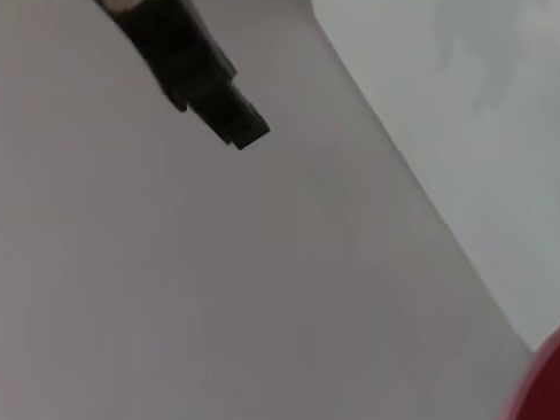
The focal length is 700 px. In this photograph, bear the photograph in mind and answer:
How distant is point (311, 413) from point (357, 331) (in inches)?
2.69

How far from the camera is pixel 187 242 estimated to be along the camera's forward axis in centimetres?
53.4

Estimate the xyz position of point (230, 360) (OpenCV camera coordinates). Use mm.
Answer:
(-35, 105, 487)

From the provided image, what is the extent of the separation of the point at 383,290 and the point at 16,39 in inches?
15.75

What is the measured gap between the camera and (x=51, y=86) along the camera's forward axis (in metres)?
0.612

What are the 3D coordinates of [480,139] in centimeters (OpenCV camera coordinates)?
(12.8, -4.5, 44.7)

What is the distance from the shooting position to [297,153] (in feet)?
1.921

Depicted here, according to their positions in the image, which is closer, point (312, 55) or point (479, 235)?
point (479, 235)

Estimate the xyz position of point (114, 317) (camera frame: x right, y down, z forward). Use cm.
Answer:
(-11.8, 7.6, 50.1)

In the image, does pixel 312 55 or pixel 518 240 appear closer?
pixel 518 240

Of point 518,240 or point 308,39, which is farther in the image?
point 308,39

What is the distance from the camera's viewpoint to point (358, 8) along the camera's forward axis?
1.841ft

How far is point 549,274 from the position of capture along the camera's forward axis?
1.389ft

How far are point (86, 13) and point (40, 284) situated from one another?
285 mm

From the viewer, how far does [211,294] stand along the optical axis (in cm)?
51.3

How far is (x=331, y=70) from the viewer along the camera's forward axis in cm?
63.9

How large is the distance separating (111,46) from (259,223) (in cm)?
23.2

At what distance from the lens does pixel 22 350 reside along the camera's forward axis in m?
0.487

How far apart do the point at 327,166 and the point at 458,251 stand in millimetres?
128

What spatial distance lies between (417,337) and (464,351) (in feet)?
0.110

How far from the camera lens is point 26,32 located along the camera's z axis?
25.42 inches
